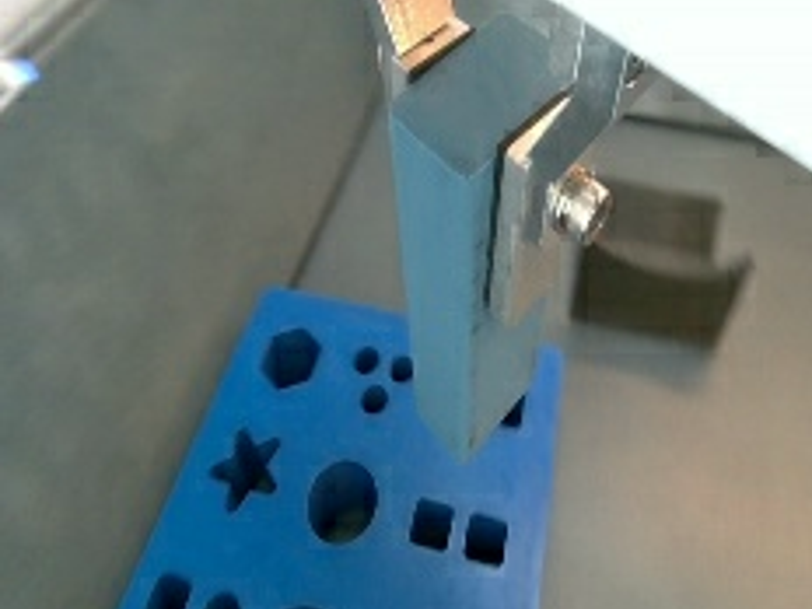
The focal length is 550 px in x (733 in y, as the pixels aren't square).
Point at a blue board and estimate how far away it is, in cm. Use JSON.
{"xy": [323, 593], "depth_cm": 30.8}
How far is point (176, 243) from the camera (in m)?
0.42
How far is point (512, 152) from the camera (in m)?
0.12
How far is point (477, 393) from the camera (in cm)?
17.7
